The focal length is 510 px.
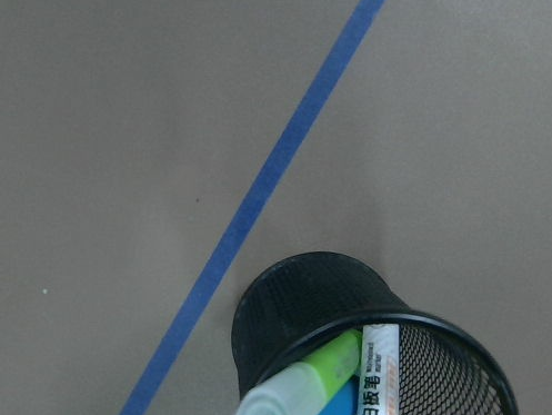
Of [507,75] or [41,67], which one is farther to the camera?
[507,75]

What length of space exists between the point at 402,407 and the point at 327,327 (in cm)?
7.7

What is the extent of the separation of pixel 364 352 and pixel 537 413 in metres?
0.159

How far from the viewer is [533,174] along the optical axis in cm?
25.0

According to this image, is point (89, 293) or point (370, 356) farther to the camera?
point (89, 293)

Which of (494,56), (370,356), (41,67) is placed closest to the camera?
(370,356)

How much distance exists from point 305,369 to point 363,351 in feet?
0.098

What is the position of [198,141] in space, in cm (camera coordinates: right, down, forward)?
(-3.5, -2.9, 22.9)

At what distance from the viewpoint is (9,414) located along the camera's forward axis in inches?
9.23

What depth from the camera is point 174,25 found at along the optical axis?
8.73 inches

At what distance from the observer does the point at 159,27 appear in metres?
0.221

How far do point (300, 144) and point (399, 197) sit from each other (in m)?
0.054

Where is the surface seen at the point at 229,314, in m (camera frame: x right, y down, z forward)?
(-0.022, 0.050, 0.241)

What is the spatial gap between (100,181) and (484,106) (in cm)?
18.1

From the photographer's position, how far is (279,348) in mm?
161

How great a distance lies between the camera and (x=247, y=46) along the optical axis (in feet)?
0.743

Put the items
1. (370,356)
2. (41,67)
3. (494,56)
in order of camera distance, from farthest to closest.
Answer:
(494,56) → (41,67) → (370,356)

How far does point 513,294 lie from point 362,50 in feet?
0.462

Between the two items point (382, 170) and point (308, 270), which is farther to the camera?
point (382, 170)

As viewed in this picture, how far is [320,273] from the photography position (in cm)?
21.6

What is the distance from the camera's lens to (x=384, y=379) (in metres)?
0.156

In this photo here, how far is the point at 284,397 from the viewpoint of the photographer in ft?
0.424

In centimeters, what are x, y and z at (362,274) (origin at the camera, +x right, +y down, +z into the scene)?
(3.8, 3.0, 22.9)
